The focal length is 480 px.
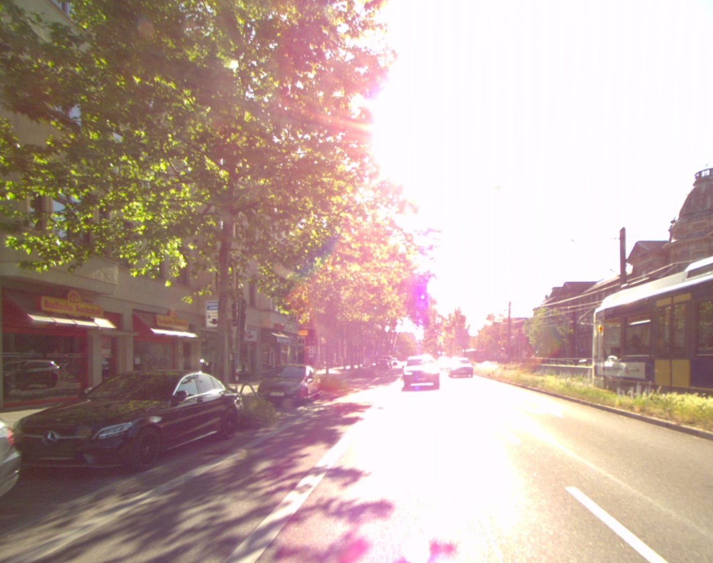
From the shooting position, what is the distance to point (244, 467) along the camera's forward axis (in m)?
7.74

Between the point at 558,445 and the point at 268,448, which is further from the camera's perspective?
the point at 268,448

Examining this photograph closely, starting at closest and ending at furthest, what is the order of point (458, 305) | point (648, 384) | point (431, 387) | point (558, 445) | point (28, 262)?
1. point (558, 445)
2. point (648, 384)
3. point (28, 262)
4. point (431, 387)
5. point (458, 305)

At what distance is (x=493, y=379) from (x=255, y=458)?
21.3 meters

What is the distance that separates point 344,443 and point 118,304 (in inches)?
518

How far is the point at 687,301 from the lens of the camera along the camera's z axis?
9705mm

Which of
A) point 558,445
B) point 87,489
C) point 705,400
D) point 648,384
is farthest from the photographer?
point 648,384

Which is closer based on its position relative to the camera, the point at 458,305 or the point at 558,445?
the point at 558,445

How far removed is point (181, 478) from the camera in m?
7.26

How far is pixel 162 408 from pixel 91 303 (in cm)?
1151

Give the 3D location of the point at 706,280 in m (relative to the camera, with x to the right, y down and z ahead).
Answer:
(7.29, -0.05, 9.17)

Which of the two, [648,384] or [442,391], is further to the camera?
[442,391]

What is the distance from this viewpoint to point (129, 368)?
63.8 feet

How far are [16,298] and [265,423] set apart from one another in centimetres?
824

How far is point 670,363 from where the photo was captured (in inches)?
399

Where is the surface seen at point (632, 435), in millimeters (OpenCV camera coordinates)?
(5134, 2811, 7891)

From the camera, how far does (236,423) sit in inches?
410

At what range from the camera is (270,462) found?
801 centimetres

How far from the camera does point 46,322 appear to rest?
49.1 feet

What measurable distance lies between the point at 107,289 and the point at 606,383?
16765 millimetres

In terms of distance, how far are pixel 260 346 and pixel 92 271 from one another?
58.4ft

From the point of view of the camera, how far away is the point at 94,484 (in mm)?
6996

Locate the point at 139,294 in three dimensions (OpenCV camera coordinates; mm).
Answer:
(-8398, 728, 20612)
